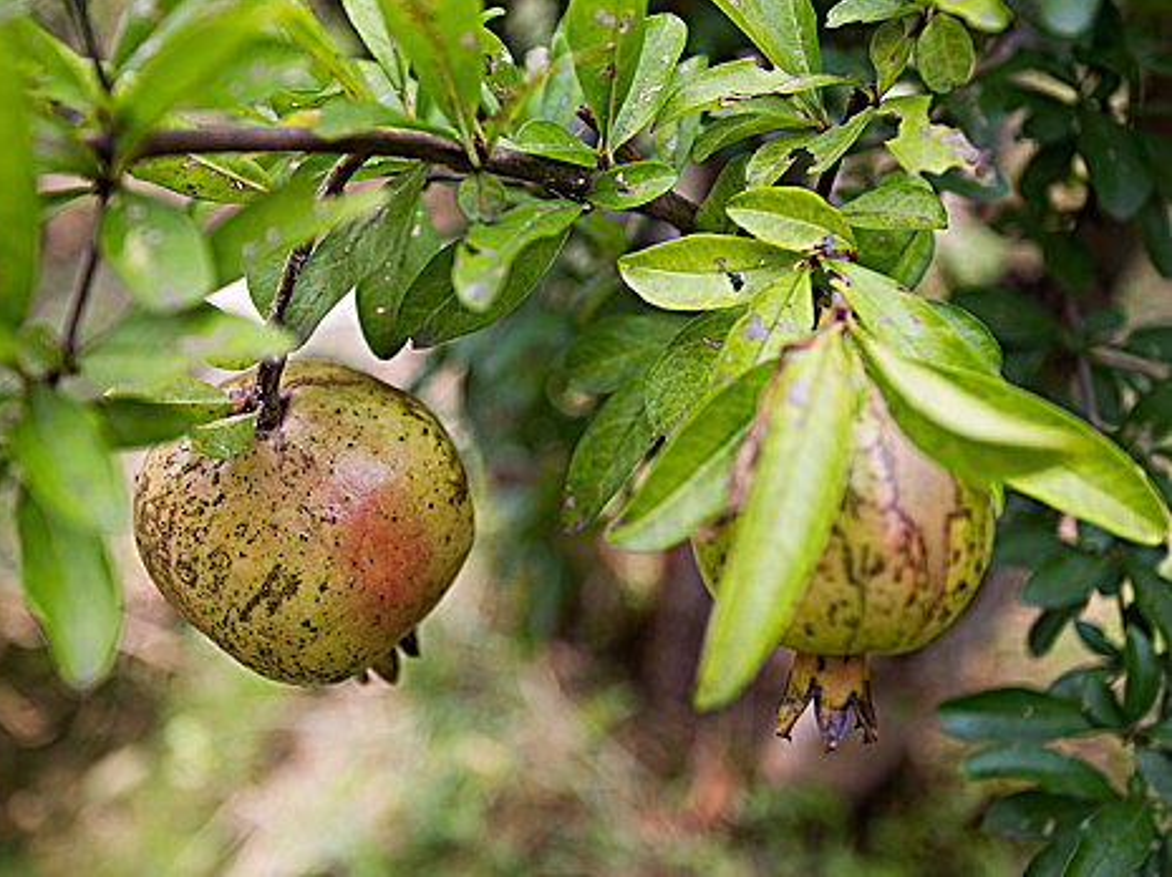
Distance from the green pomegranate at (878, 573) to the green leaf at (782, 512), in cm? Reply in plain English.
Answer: The distance separating the green leaf at (782, 512) and the green pomegranate at (878, 573) is roughly 5 centimetres.
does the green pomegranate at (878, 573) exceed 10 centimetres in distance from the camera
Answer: yes
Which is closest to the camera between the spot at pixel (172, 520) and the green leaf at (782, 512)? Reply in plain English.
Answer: Weighing the spot at pixel (172, 520) against the green leaf at (782, 512) for camera distance, the nearer is the green leaf at (782, 512).
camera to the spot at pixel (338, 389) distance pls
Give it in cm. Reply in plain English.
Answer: From where the picture was taken, the spot at pixel (338, 389) is about 34 centimetres away.
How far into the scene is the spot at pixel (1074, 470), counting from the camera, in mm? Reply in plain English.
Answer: The spot at pixel (1074, 470) sits 248 millimetres from the camera.
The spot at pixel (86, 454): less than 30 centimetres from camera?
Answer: yes
